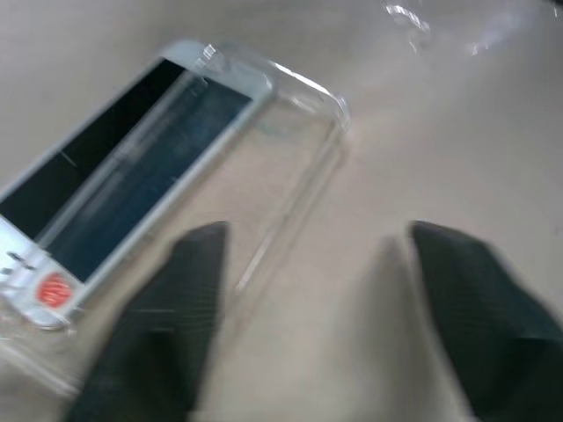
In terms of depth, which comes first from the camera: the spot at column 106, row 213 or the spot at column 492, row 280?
spot at column 492, row 280

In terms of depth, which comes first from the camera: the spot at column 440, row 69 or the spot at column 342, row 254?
spot at column 342, row 254

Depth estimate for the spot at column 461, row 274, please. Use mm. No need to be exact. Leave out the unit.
76

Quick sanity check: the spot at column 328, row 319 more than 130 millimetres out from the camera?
nope

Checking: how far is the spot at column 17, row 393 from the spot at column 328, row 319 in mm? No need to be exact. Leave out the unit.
84

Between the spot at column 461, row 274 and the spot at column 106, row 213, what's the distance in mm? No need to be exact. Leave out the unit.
103

